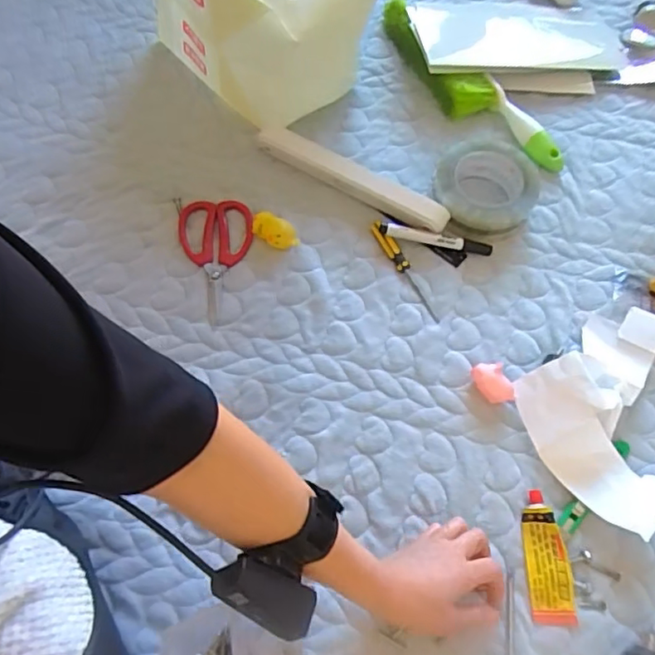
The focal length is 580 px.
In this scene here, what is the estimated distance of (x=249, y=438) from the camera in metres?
0.368

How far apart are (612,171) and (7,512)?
76.2cm

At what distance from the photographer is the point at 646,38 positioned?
2.758ft

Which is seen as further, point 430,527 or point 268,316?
point 268,316

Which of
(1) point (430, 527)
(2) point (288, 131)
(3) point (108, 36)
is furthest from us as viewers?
(3) point (108, 36)

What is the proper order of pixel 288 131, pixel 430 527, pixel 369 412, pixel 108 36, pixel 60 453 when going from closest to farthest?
pixel 60 453 < pixel 430 527 < pixel 369 412 < pixel 288 131 < pixel 108 36

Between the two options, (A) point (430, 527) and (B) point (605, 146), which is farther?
(B) point (605, 146)

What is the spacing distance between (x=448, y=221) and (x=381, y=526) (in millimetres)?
350

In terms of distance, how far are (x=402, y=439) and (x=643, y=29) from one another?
2.315 ft

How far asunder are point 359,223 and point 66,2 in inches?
21.26

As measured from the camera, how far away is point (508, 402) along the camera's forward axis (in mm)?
599

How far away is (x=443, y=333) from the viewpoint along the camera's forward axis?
0.638 meters

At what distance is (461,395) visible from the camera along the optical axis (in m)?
0.608

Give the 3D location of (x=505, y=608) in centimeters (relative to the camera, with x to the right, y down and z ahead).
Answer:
(15.9, 25.1, 51.5)

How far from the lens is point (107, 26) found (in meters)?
0.803

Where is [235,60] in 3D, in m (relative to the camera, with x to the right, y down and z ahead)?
(-0.109, -0.317, 0.687)

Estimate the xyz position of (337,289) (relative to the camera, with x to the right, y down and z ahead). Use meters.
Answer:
(0.011, -0.043, 0.659)

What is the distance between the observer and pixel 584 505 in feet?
1.796

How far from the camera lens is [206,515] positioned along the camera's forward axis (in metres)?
0.362

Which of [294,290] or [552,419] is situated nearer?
[552,419]

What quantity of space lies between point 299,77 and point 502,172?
0.269 meters

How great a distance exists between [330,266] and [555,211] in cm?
29.2

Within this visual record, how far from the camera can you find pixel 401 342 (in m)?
0.631
